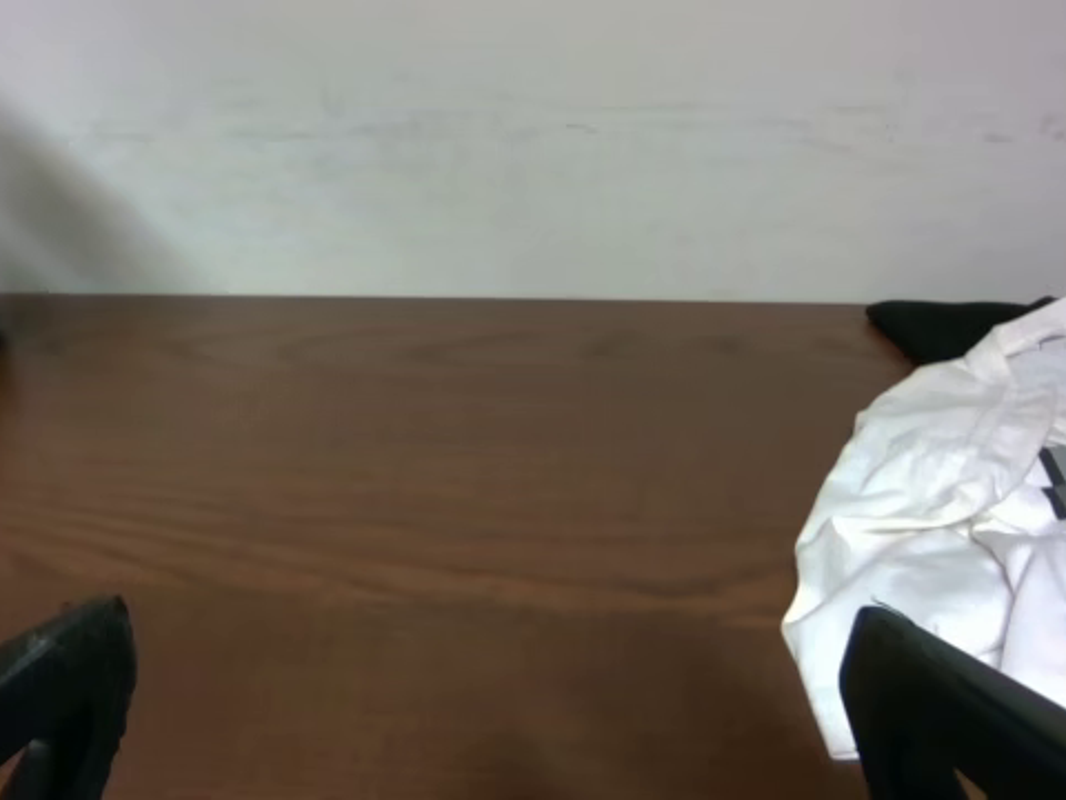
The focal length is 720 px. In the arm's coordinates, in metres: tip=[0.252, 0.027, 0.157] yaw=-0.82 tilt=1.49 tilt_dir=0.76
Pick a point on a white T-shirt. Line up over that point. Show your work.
White T-shirt: pixel (1007, 521)
Where the gripper would land: below the image
Gap right in the image: about 0.229 m
Gap up in the image: about 0.202 m
Image right, in the arm's axes = (cos(yaw), sin(yaw)) = (cos(-0.82), sin(-0.82)) = (0.682, -0.731)
Image up, in the arm's axes = (-sin(yaw), cos(yaw)) = (0.731, 0.682)
Move = gap right * image right + gap up * image up = 0.229 * (0.682, -0.731) + 0.202 * (0.731, 0.682) = (0.304, -0.030) m
Target = tip + move = (0.252, 0.027) + (0.304, -0.030) = (0.556, -0.003) m
Distance to move = sqrt(0.304^2 + (-0.030)^2) = 0.305 m
Lined up before moving (within 0.02 m)? 0.305 >= 0.02, so no
